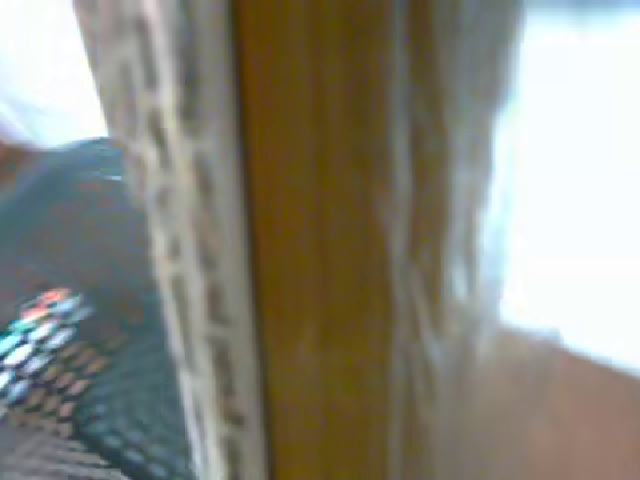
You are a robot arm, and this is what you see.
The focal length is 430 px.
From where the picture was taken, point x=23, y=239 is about 466 millimetres away.
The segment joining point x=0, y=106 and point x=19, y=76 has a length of 188 millimetres.
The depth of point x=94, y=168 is 496 millimetres.
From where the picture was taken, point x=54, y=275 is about 506 millimetres away.
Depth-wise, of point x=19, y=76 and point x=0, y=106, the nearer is point x=19, y=76.
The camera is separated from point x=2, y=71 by 797 millimetres.
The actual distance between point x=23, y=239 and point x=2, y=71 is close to 511 millimetres.
